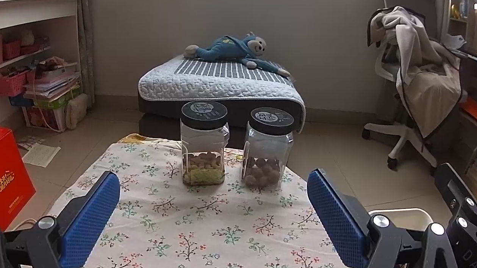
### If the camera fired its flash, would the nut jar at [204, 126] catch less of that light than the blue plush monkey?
No

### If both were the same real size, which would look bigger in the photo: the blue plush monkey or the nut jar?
The nut jar

